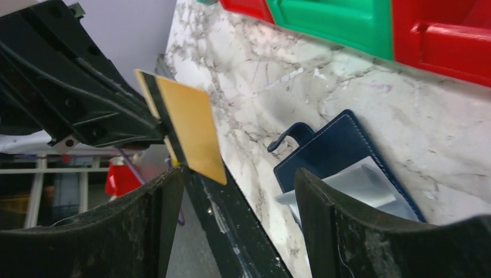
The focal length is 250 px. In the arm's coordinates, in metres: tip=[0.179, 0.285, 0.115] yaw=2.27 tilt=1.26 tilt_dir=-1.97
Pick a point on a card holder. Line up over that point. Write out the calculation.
Card holder: at (324, 152)
Spot straight below the gripper: (331, 172)
Gap right in the picture ≈ -0.006 m
Gap up in the picture ≈ 0.017 m
Picture right, in the arm's axes = (cos(yaw), sin(yaw)) = (cos(2.27), sin(2.27)) = (-0.644, 0.765)
Picture up, in the arm's axes = (-sin(yaw), cos(yaw)) = (-0.765, -0.644)
Move = gap right × picture right + gap up × picture up = -0.006 × (-0.644, 0.765) + 0.017 × (-0.765, -0.644) = (-0.009, -0.016) m
Target = tip + move = (0.179, 0.285) + (-0.009, -0.016) = (0.170, 0.269) m
Distance to move = √((-0.009)² + (-0.016)²) = 0.018 m
Lined up to begin with (within 0.02 m)? 0.018 < 0.02, so yes
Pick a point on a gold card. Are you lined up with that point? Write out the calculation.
Gold card: at (191, 130)
Spot straight below the gripper: (331, 172)
Gap right in the picture ≈ -0.024 m
Gap up in the picture ≈ 0.027 m
Picture right, in the arm's axes = (cos(yaw), sin(yaw)) = (cos(2.27), sin(2.27)) = (-0.644, 0.765)
Picture up, in the arm's axes = (-sin(yaw), cos(yaw)) = (-0.765, -0.644)
Move = gap right × picture right + gap up × picture up = -0.024 × (-0.644, 0.765) + 0.027 × (-0.765, -0.644) = (-0.005, -0.036) m
Target = tip + move = (0.179, 0.285) + (-0.005, -0.036) = (0.174, 0.249) m
Distance to move = √((-0.005)² + (-0.036)²) = 0.036 m
Lined up (within 0.02 m)? 0.036 ≥ 0.02, so no
